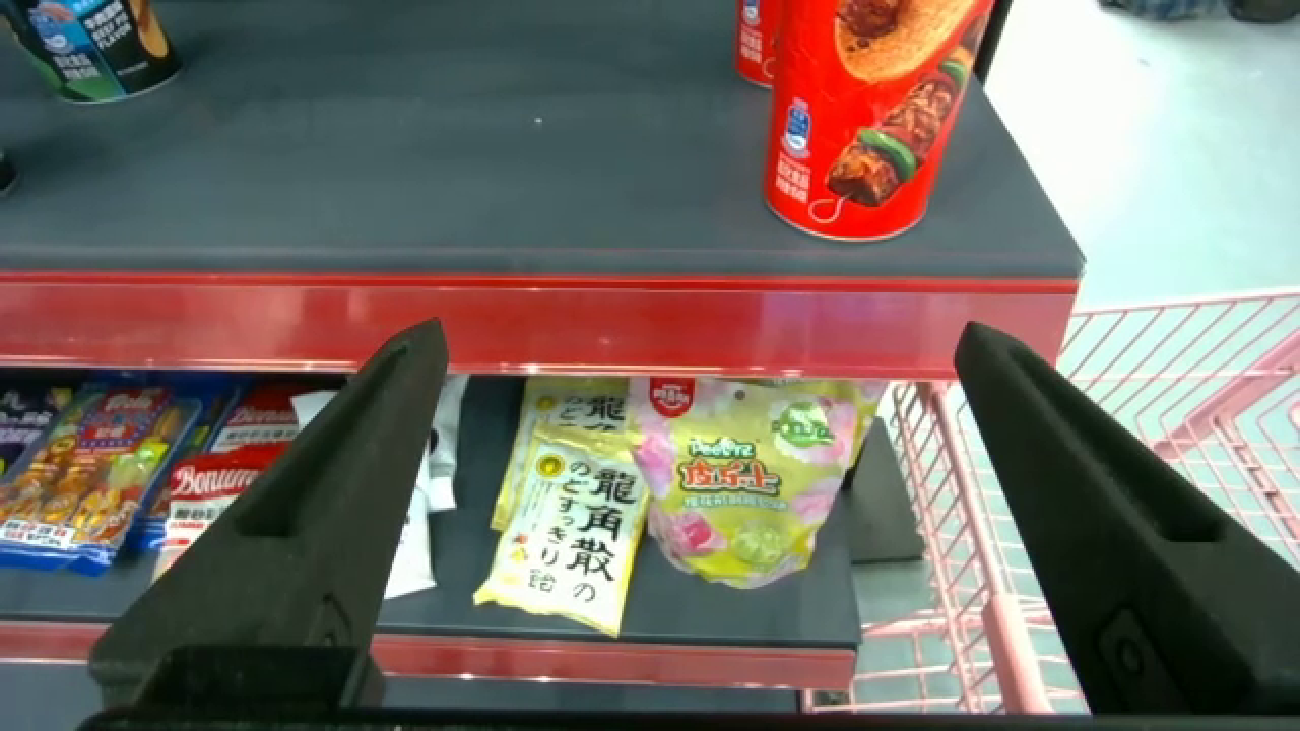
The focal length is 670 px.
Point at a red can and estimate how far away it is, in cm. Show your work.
Location: (874, 112)
Edges: (769, 117), (954, 121)
Span in pixels = √((954 - 769)² + (121 - 117)²) = 185 px
Physical span ≈ 6.1 cm
Depth = focal length × physical span / span in pixels = 670 × 6.1 / 185 = 22.1 cm
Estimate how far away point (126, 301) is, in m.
0.265
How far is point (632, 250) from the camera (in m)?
0.251
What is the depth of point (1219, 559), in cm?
7.4
